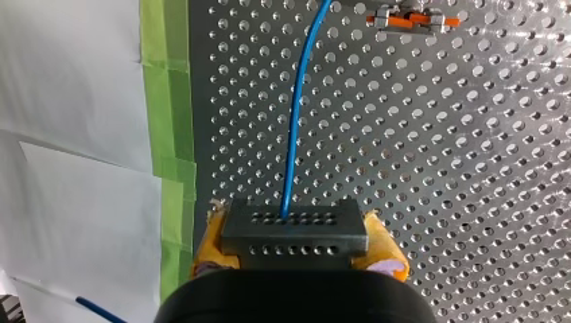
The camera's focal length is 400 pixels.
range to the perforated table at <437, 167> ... 14.3 in
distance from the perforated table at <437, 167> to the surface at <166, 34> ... 11.0 in
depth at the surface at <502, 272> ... 15.2 in
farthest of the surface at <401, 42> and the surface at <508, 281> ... the surface at <508, 281>
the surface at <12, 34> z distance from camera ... 17.1 in
